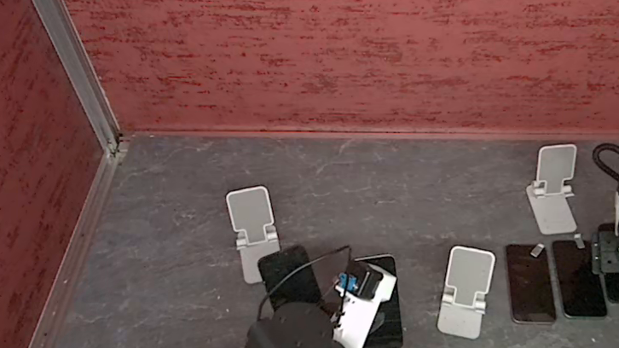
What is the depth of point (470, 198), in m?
1.142
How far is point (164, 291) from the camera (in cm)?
101.0
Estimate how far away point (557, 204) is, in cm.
112.3
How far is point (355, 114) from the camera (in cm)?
123.1
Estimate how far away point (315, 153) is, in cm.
121.2
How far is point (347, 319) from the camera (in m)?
0.623
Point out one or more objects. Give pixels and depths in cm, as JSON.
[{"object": "purple edged dark phone", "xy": [530, 291], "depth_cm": 100.8}]
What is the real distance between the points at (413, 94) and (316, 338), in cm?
72.6
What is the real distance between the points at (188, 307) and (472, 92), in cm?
64.2
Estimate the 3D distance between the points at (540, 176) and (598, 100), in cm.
23.9
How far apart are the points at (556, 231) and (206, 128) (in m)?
0.719
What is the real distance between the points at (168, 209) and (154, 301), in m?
0.191
